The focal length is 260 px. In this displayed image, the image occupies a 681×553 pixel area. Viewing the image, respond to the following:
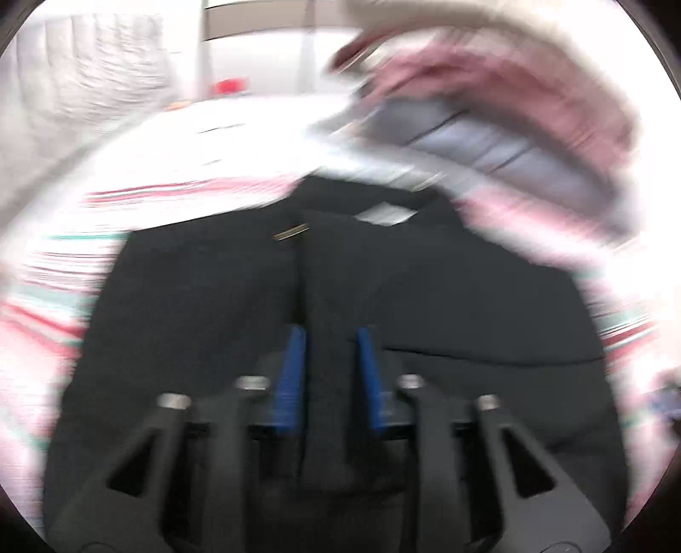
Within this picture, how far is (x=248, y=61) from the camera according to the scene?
4.316 feet

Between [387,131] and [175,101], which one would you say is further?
[175,101]

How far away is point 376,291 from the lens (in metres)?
0.196

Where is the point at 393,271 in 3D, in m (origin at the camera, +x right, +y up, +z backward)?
(0.052, -0.001, -0.214)

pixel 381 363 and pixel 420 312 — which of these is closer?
pixel 381 363

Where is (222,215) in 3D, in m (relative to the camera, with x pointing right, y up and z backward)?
(-0.129, 0.065, -0.287)

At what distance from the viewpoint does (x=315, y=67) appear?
1.350 m

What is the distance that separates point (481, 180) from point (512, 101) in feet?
0.603

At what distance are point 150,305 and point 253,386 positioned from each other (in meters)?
0.171

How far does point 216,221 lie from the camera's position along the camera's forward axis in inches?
10.89

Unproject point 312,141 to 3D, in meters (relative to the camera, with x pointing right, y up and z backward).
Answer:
(-0.041, 0.276, -0.513)

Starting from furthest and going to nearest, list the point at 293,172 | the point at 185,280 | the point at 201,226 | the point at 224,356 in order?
1. the point at 293,172
2. the point at 201,226
3. the point at 185,280
4. the point at 224,356

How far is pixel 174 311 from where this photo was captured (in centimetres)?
18.6

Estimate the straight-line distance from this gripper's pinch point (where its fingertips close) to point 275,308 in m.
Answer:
0.083

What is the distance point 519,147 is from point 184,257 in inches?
23.46

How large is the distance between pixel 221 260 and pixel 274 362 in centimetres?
16.6

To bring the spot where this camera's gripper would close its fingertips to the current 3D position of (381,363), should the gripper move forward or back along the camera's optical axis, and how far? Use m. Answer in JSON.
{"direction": "back", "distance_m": 0.036}

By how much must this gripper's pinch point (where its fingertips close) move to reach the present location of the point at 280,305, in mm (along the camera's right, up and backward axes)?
(-40, 7, -72)

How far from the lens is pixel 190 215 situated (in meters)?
0.314

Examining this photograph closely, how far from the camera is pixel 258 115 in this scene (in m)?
0.728

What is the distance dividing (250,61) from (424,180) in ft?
5.693

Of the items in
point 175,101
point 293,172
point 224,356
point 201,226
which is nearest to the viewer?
point 224,356

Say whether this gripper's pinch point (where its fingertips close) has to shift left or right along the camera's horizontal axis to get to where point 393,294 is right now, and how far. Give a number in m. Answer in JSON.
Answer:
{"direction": "right", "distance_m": 0.048}

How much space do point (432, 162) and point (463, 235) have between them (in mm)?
245

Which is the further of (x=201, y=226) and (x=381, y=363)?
(x=201, y=226)

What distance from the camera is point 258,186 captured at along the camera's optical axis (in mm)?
371

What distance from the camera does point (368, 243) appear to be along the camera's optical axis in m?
0.231
